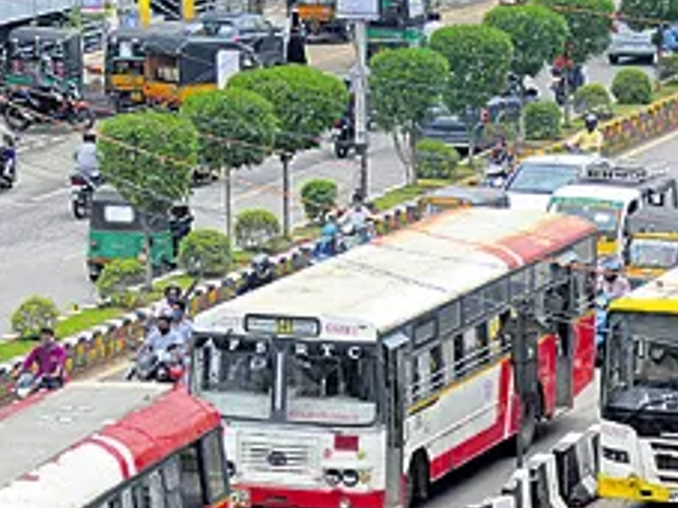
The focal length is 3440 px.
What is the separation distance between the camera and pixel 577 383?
145 ft

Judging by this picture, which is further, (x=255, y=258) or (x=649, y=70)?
(x=649, y=70)

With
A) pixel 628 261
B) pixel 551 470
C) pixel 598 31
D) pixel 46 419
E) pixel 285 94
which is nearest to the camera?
pixel 46 419

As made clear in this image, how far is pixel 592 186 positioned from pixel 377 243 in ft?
40.2

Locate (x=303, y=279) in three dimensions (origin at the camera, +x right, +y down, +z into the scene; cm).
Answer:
(-40, 28, 3853)

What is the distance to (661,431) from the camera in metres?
37.2

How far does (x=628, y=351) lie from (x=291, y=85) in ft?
71.7

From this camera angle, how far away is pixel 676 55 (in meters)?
74.4

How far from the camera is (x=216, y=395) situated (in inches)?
1458

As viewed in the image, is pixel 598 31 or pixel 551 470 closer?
pixel 551 470

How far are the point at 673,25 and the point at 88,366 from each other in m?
32.2

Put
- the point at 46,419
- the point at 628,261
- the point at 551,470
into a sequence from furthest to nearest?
the point at 628,261, the point at 551,470, the point at 46,419

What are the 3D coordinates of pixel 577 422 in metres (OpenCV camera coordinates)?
(3.03, 2.14, 43.66)

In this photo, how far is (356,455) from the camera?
36.7 meters

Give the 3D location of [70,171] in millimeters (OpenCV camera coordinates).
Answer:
(-5010, -1528, 64867)

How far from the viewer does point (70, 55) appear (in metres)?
71.4

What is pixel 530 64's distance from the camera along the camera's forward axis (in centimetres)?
6681

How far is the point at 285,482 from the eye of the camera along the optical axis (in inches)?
1450

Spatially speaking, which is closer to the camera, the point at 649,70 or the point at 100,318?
the point at 100,318

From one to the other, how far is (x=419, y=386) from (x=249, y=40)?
113ft

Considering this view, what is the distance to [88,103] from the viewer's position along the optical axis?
71.4 m

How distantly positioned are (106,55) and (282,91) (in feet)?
43.5

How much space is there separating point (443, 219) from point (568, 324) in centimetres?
208
